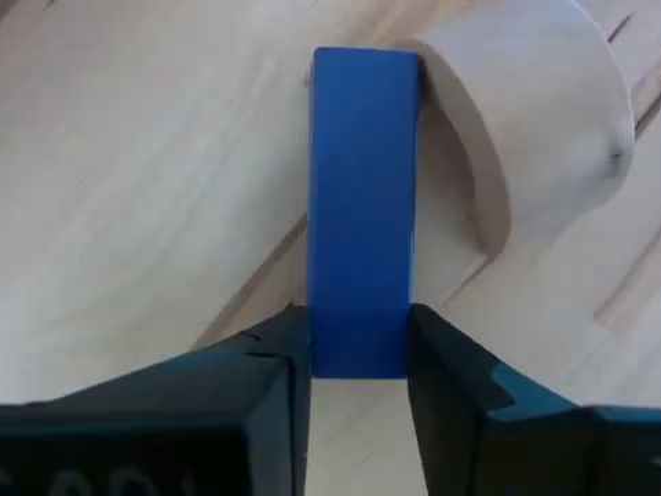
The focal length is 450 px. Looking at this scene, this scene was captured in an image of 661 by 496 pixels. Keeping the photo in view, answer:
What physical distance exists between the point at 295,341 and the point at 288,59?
7.0cm

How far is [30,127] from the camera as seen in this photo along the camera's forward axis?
4.23 inches

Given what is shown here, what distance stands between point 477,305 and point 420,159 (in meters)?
0.041

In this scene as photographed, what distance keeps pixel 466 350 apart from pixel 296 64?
78mm

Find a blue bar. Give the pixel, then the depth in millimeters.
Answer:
(361, 207), 97 millimeters

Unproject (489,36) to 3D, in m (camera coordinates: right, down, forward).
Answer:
(0.033, -0.044, 0.094)

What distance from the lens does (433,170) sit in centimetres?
11.5

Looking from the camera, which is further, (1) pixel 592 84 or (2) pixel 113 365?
(2) pixel 113 365

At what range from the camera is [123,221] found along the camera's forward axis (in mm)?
111

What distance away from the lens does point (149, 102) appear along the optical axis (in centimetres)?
10.9

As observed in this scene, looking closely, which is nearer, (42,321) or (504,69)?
(504,69)

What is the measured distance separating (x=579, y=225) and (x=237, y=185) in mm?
90

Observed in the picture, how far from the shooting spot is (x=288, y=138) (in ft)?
0.368

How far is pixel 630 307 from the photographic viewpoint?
122mm

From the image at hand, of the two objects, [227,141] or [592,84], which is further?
[227,141]

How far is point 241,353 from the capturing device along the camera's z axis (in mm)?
73

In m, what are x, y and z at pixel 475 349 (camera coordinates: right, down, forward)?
(0.026, 0.018, 0.082)

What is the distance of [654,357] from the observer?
12.3 cm
